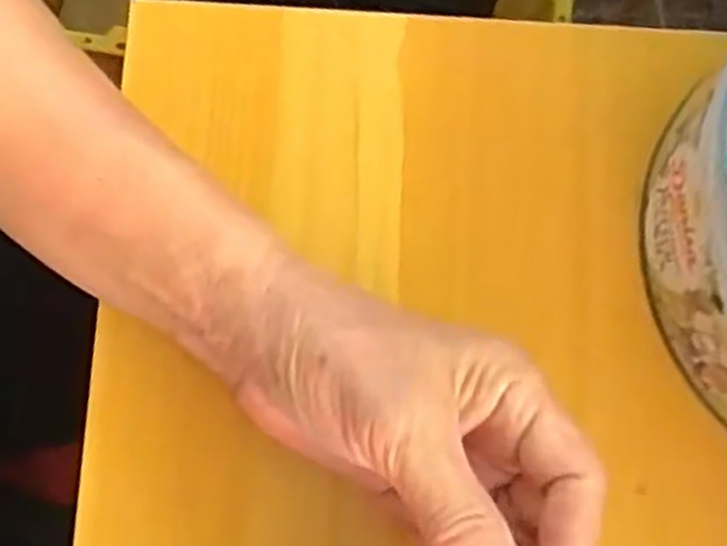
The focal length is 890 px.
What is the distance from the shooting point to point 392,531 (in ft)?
1.07

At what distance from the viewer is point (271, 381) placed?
0.28 meters

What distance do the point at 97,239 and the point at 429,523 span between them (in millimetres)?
144

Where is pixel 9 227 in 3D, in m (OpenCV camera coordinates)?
(-0.129, -0.017, 0.318)

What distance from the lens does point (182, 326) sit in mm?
298

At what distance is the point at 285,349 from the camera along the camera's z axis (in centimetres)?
27.5

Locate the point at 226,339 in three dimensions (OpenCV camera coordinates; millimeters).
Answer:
(-45, 22, 288)

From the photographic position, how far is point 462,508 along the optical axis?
25.4cm

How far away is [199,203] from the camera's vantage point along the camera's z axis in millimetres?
290

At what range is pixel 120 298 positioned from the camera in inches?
12.21

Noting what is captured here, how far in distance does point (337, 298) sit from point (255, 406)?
49 mm

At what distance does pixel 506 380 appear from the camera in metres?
0.27

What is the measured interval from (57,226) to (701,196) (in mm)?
216

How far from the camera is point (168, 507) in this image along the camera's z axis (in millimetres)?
330

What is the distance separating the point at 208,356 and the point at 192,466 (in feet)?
0.17

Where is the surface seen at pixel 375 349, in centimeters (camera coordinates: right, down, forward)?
(0.3, 2.3, 26.8)

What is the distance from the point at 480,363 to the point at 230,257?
86 millimetres
